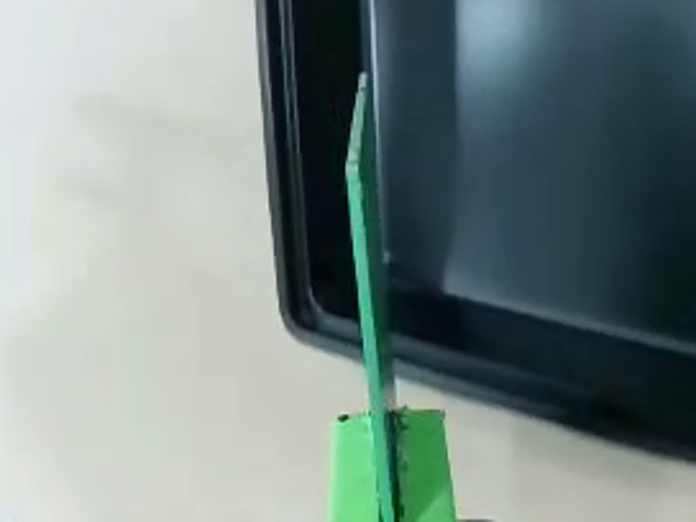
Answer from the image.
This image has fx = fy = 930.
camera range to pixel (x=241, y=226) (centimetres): 31.2
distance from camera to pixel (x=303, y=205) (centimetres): 24.7
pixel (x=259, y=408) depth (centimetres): 33.3
